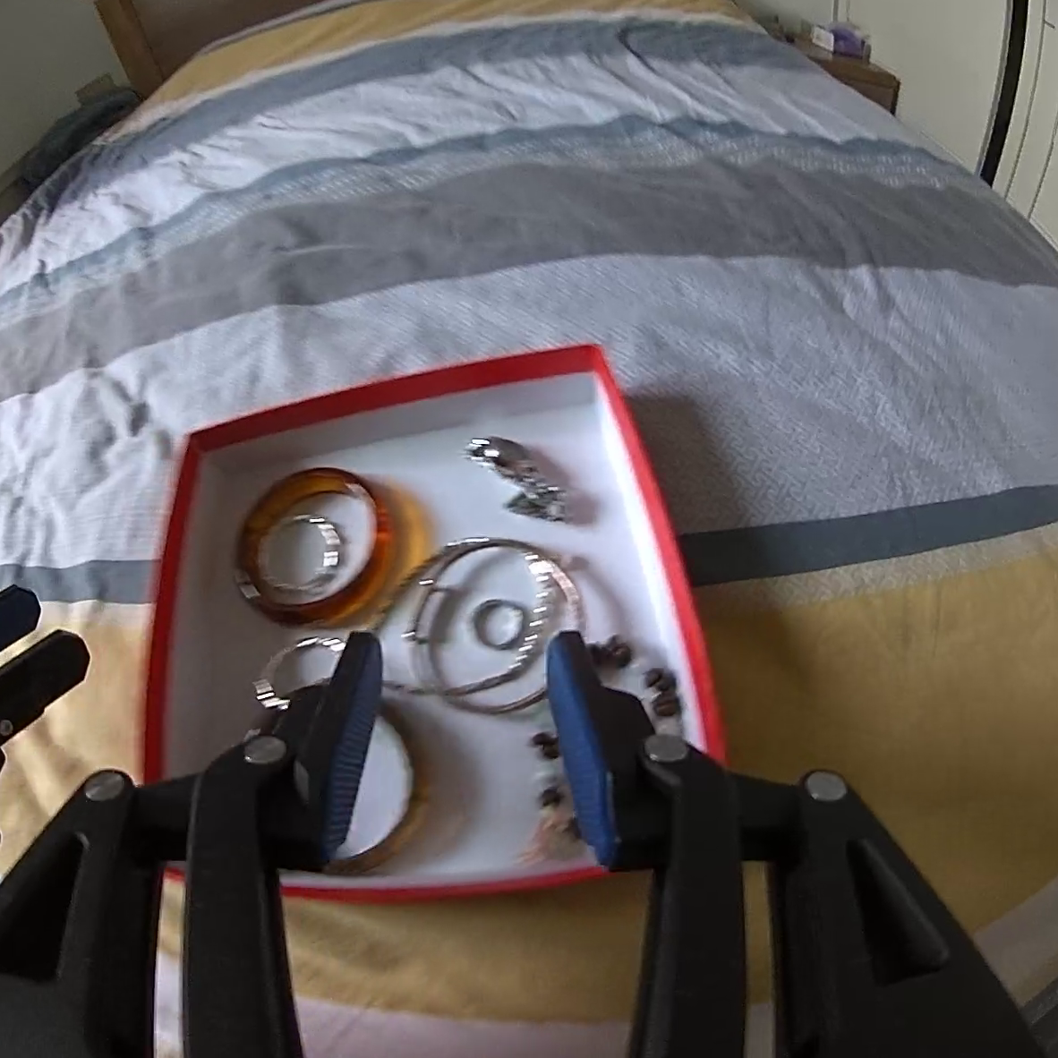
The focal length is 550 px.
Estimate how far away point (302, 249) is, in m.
0.37
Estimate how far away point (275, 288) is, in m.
0.35
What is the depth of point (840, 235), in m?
0.29
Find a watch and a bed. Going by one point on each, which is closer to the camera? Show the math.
Watch: pixel (527, 482), depth ≈ 23.5 cm
Bed: pixel (563, 241), depth ≈ 32.2 cm
Comparison: 23.5 < 32.2
Answer: watch
